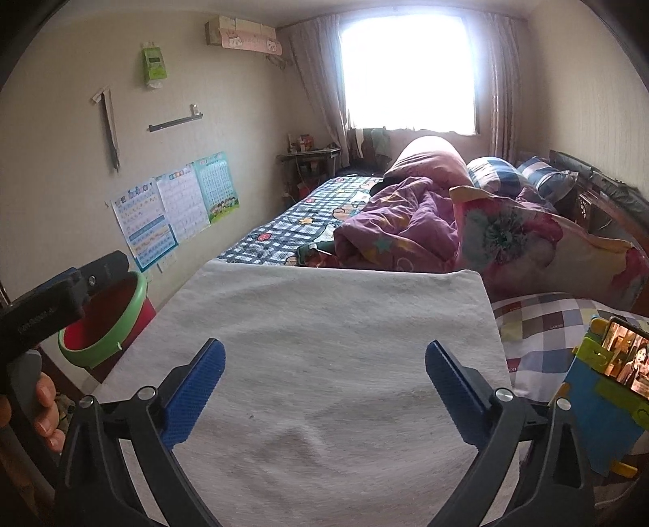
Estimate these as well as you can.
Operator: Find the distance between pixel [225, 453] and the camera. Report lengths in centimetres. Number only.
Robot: 18.6
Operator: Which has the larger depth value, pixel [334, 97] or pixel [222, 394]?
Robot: pixel [334, 97]
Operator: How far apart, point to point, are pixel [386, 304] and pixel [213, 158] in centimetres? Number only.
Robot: 216.8
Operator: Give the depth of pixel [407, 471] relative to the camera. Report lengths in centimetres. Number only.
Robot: 15.9
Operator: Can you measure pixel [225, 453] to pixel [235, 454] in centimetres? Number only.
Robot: 1.2
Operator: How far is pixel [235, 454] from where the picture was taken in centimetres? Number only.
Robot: 18.5
